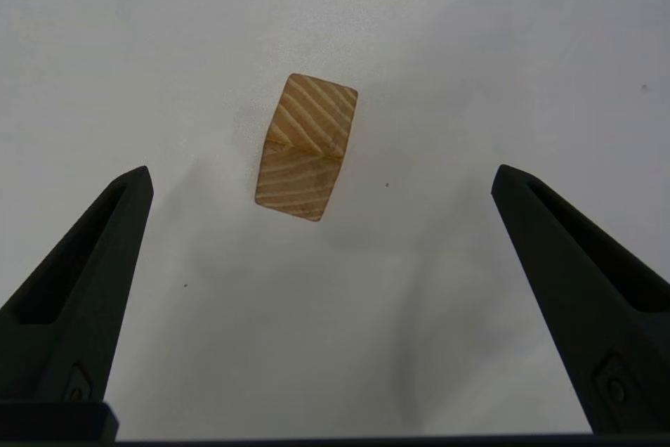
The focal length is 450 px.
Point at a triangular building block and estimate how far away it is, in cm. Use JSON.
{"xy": [306, 146], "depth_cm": 13.7}
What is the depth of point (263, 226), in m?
0.164
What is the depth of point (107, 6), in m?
0.157
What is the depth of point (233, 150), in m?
0.161
